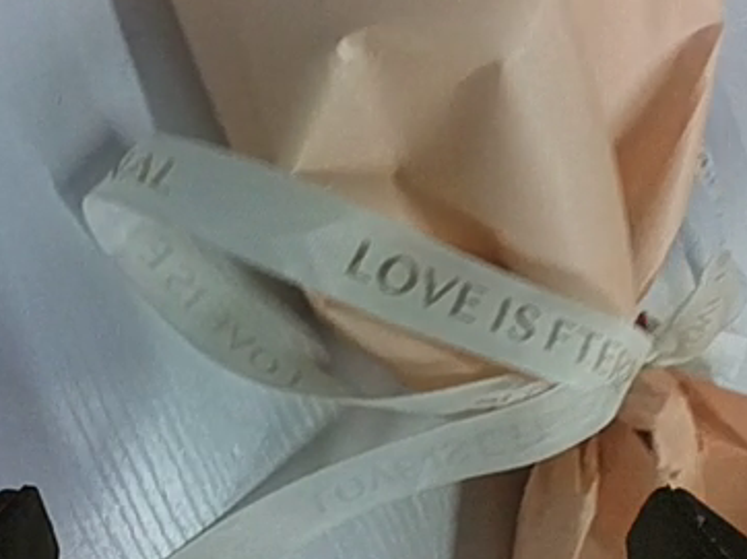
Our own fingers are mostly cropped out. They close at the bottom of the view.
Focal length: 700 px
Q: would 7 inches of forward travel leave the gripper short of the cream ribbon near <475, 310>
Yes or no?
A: no
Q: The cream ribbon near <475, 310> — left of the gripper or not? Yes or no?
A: no
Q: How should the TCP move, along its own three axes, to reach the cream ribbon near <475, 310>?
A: 1.3 inches right / 0.9 inches down / 3.4 inches forward
